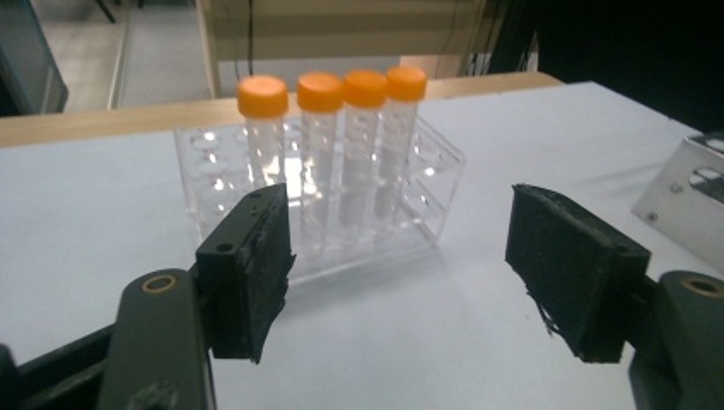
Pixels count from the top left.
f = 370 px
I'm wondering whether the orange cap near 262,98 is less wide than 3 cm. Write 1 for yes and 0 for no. 1
